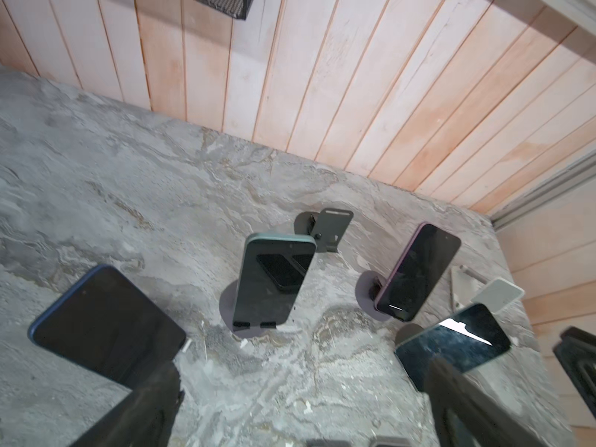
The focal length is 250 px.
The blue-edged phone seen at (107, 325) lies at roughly 233 mm from the camera.
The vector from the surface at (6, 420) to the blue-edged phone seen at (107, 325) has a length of 150 mm.
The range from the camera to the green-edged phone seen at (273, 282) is 273 mm.
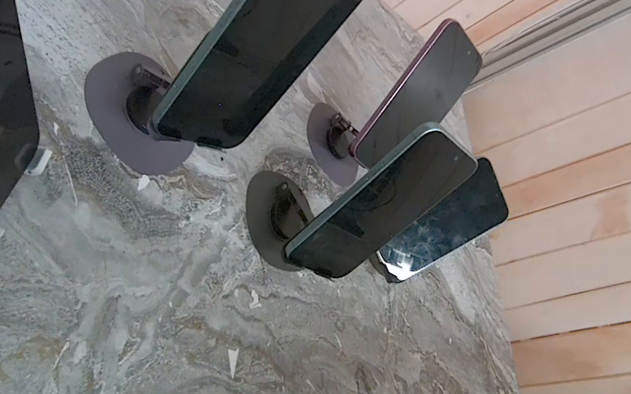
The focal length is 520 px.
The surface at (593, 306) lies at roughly 781 mm from the camera.
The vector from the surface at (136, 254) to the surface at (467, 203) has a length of 335 mm.
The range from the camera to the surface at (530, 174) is 884 mm.
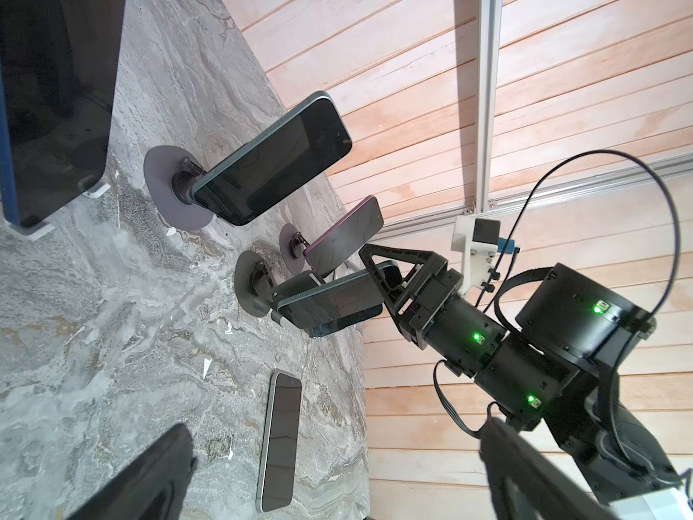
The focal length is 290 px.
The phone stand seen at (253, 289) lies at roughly 382 mm from the camera.
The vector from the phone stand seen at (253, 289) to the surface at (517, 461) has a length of 349 mm.
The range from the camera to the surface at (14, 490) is 154 mm.
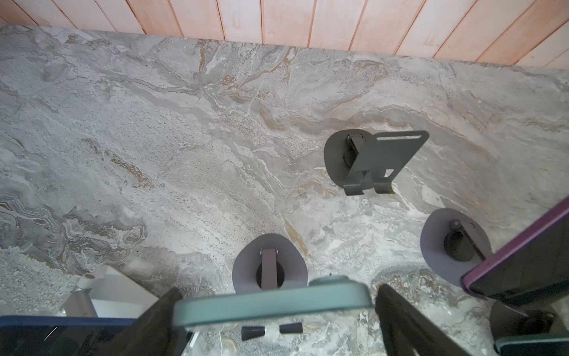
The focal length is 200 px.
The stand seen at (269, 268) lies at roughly 211 mm from the camera.
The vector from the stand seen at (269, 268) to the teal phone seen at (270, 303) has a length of 155 mm.
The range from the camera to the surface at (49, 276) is 230 mm.
